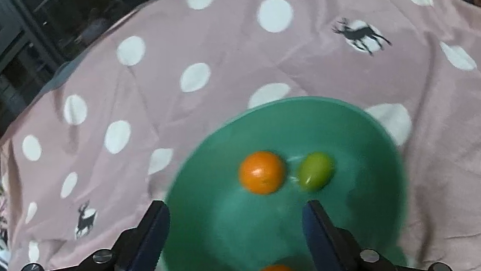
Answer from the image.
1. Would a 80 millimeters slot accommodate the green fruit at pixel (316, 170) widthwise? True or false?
true
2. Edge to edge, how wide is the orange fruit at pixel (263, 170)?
48 millimeters
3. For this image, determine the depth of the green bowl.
266 millimeters
